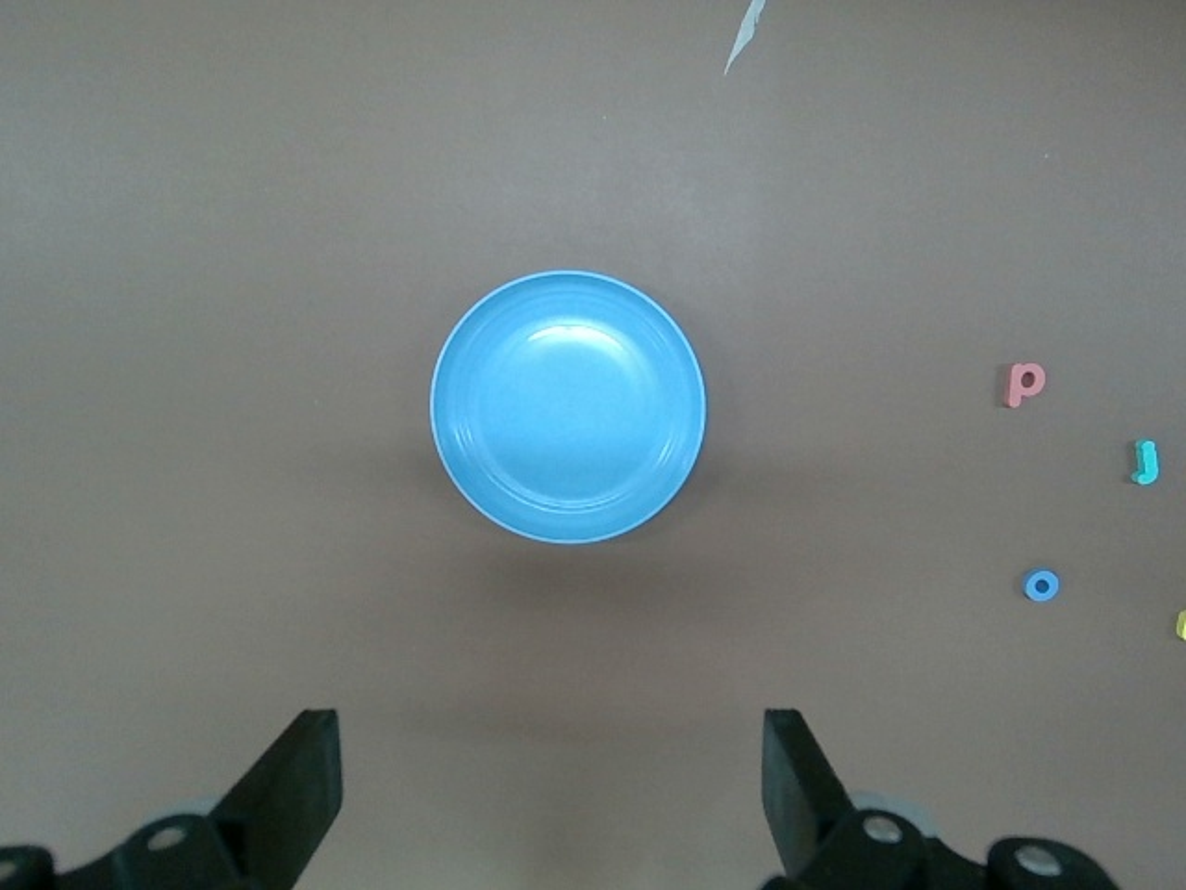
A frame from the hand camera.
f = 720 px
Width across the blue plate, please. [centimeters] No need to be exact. About 20 cm
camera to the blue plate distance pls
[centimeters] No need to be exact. About 53 cm
